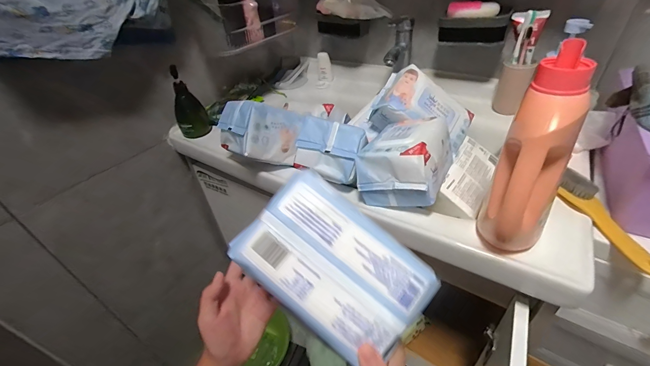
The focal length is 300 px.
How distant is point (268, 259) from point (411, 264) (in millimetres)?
125

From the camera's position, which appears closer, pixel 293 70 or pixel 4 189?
pixel 4 189

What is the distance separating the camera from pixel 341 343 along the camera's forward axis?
0.802 feet

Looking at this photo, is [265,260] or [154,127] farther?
[154,127]

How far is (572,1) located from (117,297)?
3.830ft

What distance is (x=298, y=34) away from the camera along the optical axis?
91.0 cm

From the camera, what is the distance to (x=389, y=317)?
248 millimetres

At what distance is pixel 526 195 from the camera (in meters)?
0.308

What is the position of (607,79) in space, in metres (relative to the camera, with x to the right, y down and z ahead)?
(0.566, -0.208, 0.596)

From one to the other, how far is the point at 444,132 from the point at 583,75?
20.7 centimetres

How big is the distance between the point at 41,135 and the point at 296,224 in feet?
1.683

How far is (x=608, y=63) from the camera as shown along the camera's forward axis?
58.1cm

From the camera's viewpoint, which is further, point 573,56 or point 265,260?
point 573,56

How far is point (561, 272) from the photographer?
35.0cm

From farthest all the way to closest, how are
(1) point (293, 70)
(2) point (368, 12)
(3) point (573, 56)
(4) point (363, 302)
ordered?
1. (1) point (293, 70)
2. (2) point (368, 12)
3. (3) point (573, 56)
4. (4) point (363, 302)

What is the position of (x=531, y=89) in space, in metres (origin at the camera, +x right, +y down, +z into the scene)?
(0.212, -0.095, 0.305)

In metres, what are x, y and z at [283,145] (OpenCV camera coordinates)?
(-0.074, -0.066, 0.532)

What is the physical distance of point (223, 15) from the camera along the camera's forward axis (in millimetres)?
627

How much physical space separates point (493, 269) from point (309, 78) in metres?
0.739

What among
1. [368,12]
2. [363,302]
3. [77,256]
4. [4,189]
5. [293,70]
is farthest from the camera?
[293,70]

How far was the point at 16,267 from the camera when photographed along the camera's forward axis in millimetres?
542

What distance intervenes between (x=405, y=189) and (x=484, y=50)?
1.679 ft

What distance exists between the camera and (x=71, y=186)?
0.565 metres
